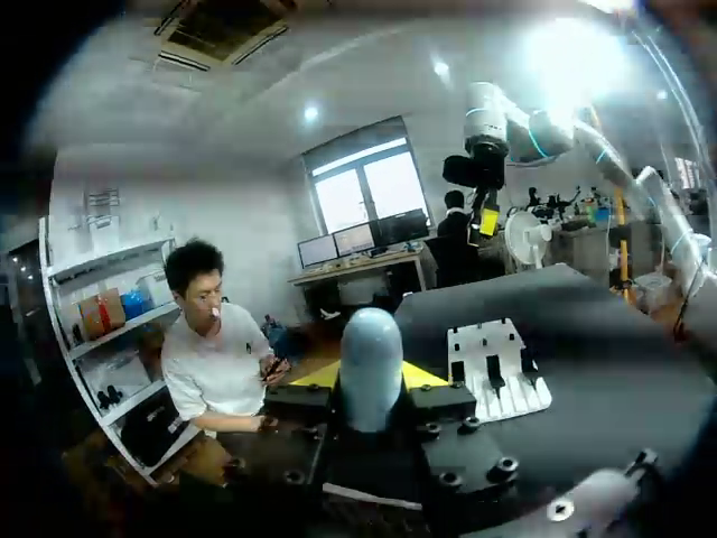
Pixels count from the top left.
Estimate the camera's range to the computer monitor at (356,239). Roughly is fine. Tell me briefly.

The computer monitor at (356,239) sits about 2.98 m away.

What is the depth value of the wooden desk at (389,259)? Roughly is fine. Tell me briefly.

2.39 m.

